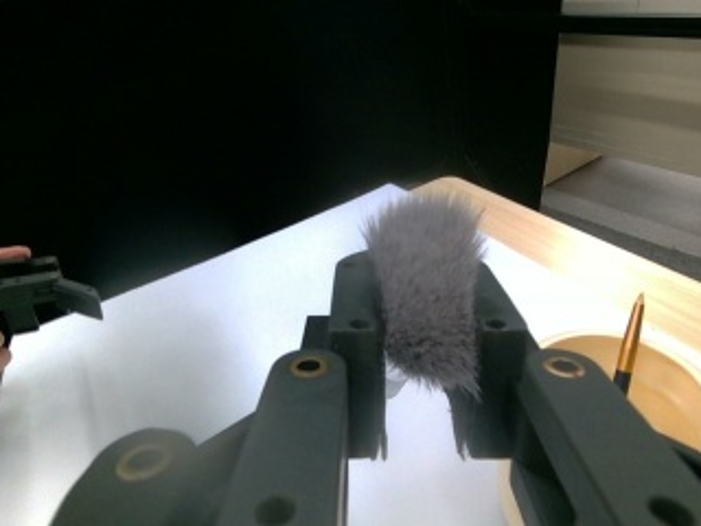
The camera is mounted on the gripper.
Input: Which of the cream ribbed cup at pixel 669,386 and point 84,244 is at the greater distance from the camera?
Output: Point 84,244.
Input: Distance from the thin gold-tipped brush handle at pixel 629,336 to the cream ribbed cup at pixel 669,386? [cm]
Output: About 2.9 centimeters.
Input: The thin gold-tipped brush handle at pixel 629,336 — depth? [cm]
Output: About 23.7 centimeters.
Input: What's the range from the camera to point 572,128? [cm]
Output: About 160.1 centimeters.
